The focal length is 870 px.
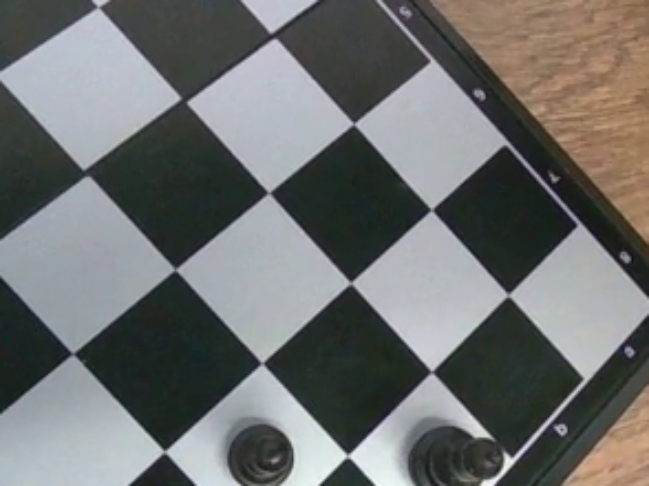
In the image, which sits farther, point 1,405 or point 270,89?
point 270,89

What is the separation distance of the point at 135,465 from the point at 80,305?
40mm

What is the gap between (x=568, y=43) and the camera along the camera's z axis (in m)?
0.283

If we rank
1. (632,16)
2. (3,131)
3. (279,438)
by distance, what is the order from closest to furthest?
(279,438) < (3,131) < (632,16)

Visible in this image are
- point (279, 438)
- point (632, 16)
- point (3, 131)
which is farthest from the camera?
point (632, 16)

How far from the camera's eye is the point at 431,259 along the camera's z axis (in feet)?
0.768

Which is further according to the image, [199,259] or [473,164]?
[473,164]

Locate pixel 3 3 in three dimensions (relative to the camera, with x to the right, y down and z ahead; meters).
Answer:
(-0.080, -0.059, 0.230)

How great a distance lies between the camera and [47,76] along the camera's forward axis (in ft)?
0.745

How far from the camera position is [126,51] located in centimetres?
23.3

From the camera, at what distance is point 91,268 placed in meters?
0.216

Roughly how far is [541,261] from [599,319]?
23mm

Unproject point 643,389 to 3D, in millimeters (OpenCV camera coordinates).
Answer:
(91, 42, 236)

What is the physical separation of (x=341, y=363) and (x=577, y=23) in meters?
0.145

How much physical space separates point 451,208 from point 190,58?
0.080 meters

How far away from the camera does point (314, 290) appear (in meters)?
0.225

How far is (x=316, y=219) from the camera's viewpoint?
0.231 m

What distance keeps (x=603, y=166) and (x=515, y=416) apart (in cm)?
9.3

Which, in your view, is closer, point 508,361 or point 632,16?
point 508,361

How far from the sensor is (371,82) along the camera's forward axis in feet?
0.805

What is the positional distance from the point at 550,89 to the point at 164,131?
0.124 m

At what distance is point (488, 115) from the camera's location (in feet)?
0.821

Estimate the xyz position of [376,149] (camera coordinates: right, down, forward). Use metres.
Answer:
(0.015, -0.025, 0.240)
